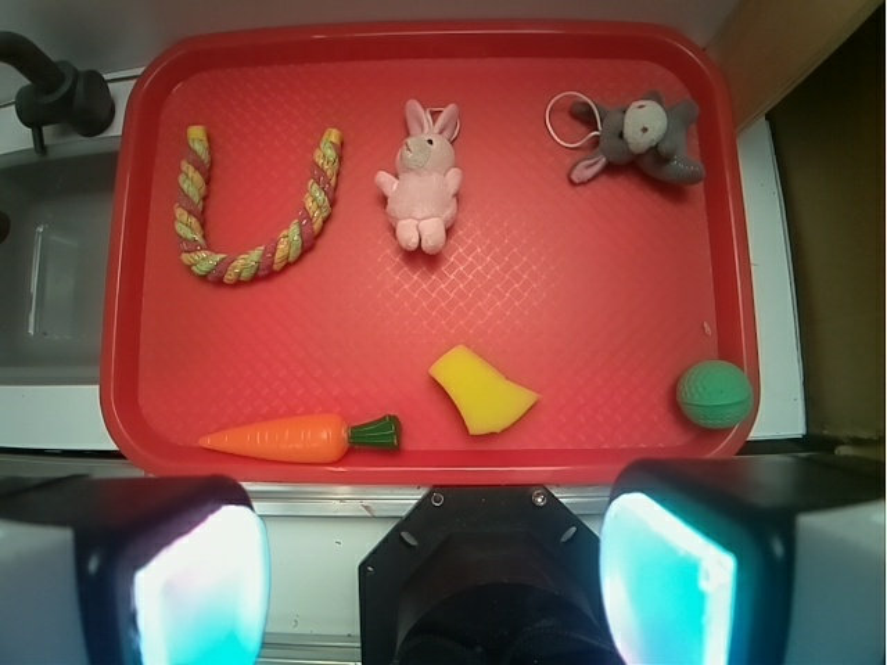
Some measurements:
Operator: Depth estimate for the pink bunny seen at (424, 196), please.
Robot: Approx. 26 cm.
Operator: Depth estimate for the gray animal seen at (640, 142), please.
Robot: Approx. 26 cm.
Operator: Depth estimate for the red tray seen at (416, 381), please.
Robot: Approx. 28 cm.
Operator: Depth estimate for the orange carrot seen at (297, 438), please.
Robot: Approx. 26 cm.
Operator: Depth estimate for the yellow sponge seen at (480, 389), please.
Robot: Approx. 26 cm.
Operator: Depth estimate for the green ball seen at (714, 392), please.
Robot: Approx. 25 cm.
